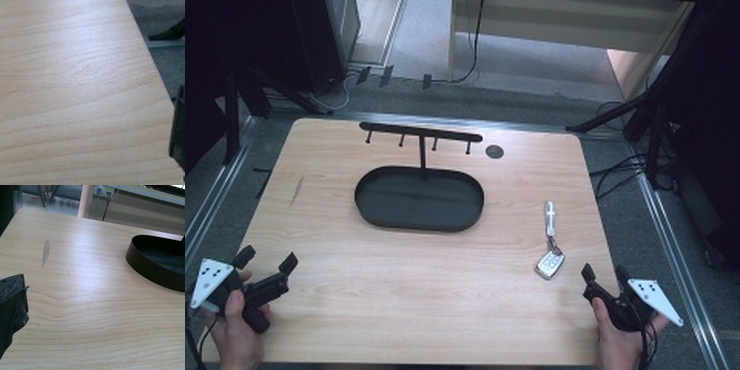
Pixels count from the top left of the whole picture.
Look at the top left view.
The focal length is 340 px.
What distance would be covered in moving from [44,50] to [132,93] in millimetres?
73

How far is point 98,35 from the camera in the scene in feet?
0.83

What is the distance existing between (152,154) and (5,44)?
13.7 cm

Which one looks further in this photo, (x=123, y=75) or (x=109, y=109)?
(x=123, y=75)

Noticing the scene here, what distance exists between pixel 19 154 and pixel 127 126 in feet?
0.19

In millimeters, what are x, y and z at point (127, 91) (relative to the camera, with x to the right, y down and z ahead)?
(19, -1, 206)

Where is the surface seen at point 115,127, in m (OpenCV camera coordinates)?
(0.011, 0.018, 0.183)

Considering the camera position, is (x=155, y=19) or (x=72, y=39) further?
(x=155, y=19)

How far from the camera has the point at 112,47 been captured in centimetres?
24.0

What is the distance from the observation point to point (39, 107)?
0.20 meters

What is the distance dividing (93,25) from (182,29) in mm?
1246

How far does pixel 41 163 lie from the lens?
0.540 ft

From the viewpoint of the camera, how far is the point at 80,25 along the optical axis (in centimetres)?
26.6

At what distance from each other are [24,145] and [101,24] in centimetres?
12.8

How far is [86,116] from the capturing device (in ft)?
0.62

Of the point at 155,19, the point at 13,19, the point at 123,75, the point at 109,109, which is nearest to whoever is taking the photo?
the point at 109,109

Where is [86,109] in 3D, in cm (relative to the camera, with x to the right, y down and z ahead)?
(-0.4, 0.9, 19.4)

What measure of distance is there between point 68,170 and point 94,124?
0.03 metres

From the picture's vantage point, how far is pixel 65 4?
0.969ft

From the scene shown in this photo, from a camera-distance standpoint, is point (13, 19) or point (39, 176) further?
point (13, 19)

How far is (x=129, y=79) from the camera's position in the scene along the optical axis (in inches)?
8.44

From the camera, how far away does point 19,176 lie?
0.522 ft

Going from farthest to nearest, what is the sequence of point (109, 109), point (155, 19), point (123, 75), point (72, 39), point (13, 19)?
point (155, 19), point (13, 19), point (72, 39), point (123, 75), point (109, 109)
